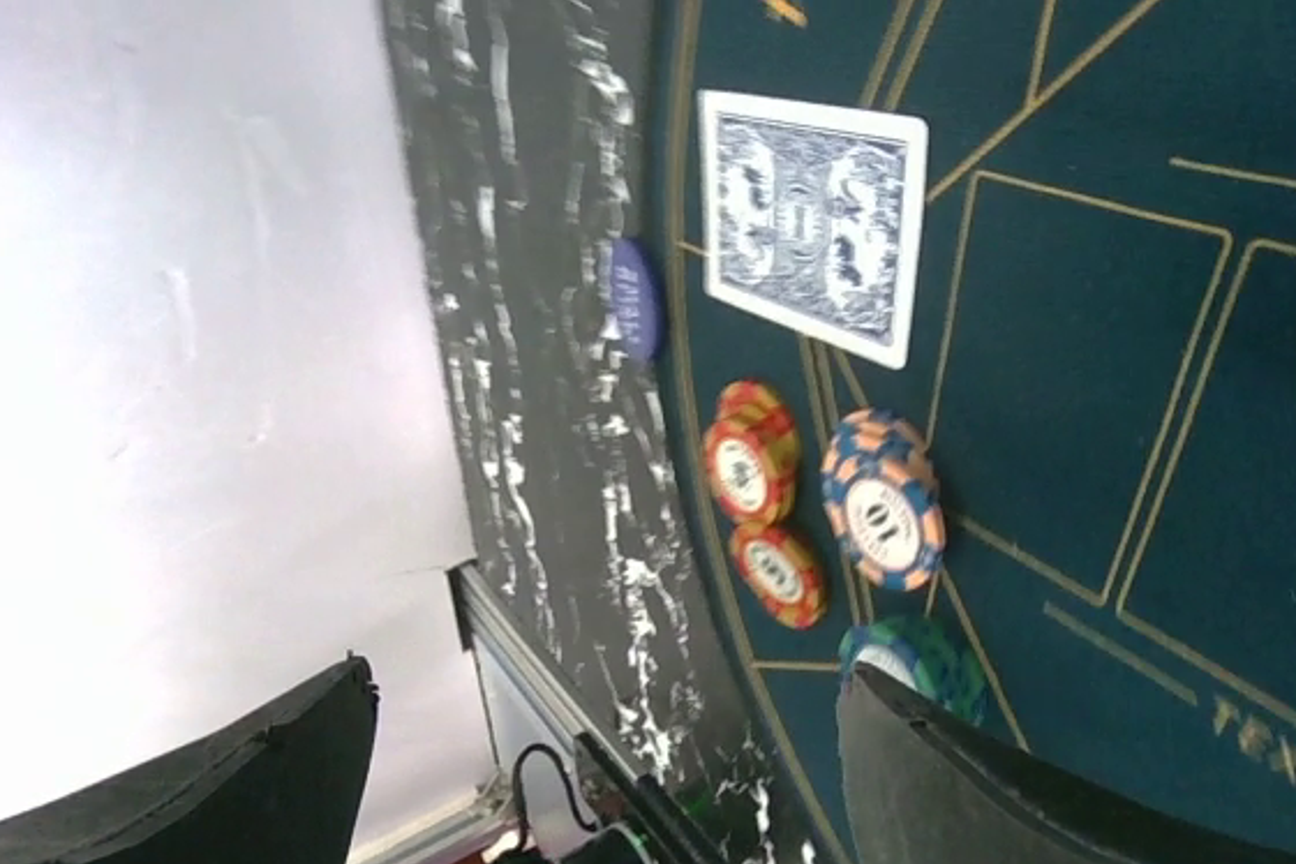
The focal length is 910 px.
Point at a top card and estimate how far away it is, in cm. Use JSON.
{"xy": [812, 188], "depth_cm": 25.1}
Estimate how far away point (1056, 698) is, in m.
0.241
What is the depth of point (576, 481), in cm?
48.2
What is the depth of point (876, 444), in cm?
25.1
